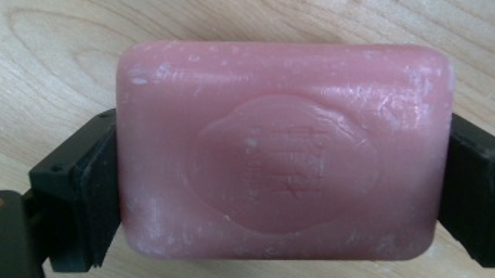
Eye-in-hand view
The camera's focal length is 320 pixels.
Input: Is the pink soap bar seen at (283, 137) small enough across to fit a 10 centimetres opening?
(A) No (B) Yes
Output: B
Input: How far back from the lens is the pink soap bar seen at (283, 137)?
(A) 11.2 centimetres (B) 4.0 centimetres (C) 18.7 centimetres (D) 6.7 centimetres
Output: D
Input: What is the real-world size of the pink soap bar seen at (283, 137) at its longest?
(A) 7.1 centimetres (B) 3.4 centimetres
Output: A
